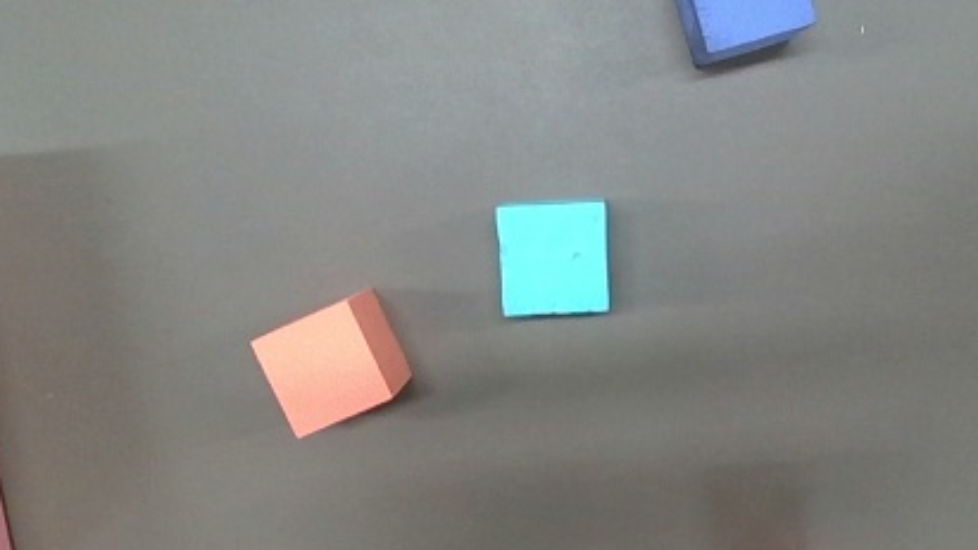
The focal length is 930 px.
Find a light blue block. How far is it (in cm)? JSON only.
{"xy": [550, 241], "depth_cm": 49.3}
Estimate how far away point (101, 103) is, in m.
0.544
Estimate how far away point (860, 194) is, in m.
0.547
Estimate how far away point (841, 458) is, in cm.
56.9
